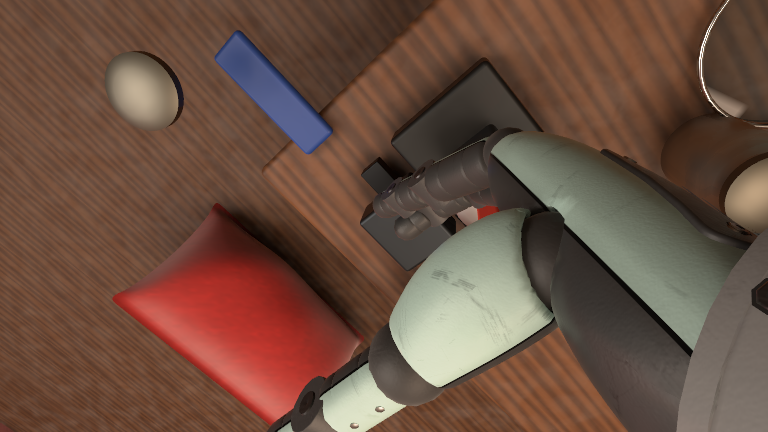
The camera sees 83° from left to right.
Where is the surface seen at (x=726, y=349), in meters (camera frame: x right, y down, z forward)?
(0.034, 0.013, 0.043)

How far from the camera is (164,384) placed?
1162 mm

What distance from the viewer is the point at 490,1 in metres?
0.46

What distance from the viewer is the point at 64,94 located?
0.82 meters

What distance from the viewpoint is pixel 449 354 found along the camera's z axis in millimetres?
82

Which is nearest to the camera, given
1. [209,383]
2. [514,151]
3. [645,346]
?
[645,346]

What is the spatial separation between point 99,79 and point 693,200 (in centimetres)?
96.1

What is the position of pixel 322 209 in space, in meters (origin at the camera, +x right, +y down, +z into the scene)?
(-0.085, -0.009, 0.602)

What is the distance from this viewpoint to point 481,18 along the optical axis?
469 mm

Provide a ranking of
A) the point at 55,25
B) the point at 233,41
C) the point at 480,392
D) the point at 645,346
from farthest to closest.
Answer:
the point at 480,392 > the point at 55,25 > the point at 233,41 > the point at 645,346

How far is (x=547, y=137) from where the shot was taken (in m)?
0.10

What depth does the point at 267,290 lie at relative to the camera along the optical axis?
746mm

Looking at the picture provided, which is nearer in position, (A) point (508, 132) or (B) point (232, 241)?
(A) point (508, 132)

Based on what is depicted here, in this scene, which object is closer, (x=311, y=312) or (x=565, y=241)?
(x=565, y=241)

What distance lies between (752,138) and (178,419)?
1.39m

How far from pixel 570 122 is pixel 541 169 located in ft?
1.53

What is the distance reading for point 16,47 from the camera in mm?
794

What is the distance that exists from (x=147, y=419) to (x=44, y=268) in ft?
1.71

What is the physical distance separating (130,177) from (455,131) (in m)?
0.72

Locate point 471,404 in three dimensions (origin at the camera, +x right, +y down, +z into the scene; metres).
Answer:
(0.209, 0.450, 1.034)

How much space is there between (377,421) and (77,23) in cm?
93.1

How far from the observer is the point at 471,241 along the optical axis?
0.265 ft

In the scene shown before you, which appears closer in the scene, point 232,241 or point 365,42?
point 365,42
